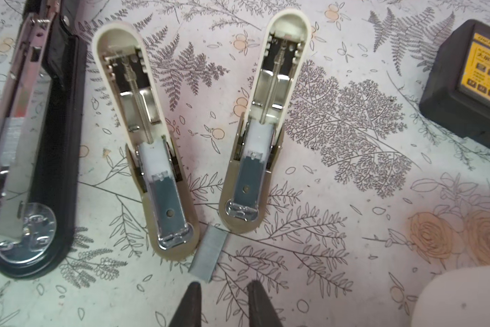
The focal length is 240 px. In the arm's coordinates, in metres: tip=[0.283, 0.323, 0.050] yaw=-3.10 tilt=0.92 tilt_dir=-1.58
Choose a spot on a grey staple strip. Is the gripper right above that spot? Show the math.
Grey staple strip: at (204, 262)
Where the gripper would land: (217, 292)
Offset right in the image ≈ -0.007 m
Offset up in the image ≈ 0.014 m
Image right, in the arm's axes = (cos(yaw), sin(yaw)) = (cos(-3.10), sin(-3.10)) = (-0.999, -0.042)
Image up, in the arm's axes = (-sin(yaw), cos(yaw)) = (0.042, -0.999)
Move = offset right · image right + offset up · image up = -0.007 · (-0.999, -0.042) + 0.014 · (0.042, -0.999) = (0.008, -0.014) m
New position = tip + move = (0.283, 0.323) + (0.008, -0.014) = (0.291, 0.309) m
Length of the move = √(0.008² + (-0.014)²) = 0.016 m
Lined up (within 0.02 m)? 0.016 < 0.02, so yes
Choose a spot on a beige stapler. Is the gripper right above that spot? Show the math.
Beige stapler: at (119, 51)
Where the gripper would land: (217, 292)
Offset right in the image ≈ -0.047 m
Offset up in the image ≈ 0.091 m
Image right, in the arm's axes = (cos(yaw), sin(yaw)) = (cos(-3.10), sin(-3.10)) = (-0.999, -0.042)
Image up, in the arm's axes = (-sin(yaw), cos(yaw)) = (0.042, -0.999)
Move = offset right · image right + offset up · image up = -0.047 · (-0.999, -0.042) + 0.091 · (0.042, -0.999) = (0.051, -0.089) m
New position = tip + move = (0.283, 0.323) + (0.051, -0.089) = (0.334, 0.234) m
Length of the move = √(0.051² + (-0.089)²) = 0.103 m
Lined up (within 0.02 m)? 0.103 ≥ 0.02, so no
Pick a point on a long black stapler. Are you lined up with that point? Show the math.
Long black stapler: at (17, 216)
Where the gripper would land: (217, 292)
Offset right in the image ≈ -0.093 m
Offset up in the image ≈ 0.031 m
Image right, in the arm's axes = (cos(yaw), sin(yaw)) = (cos(-3.10), sin(-3.10)) = (-0.999, -0.042)
Image up, in the arm's axes = (-sin(yaw), cos(yaw)) = (0.042, -0.999)
Move = offset right · image right + offset up · image up = -0.093 · (-0.999, -0.042) + 0.031 · (0.042, -0.999) = (0.094, -0.027) m
New position = tip + move = (0.283, 0.323) + (0.094, -0.027) = (0.377, 0.296) m
Length of the move = √(0.094² + (-0.027)²) = 0.098 m
Lined up (within 0.02 m)? 0.098 ≥ 0.02, so no
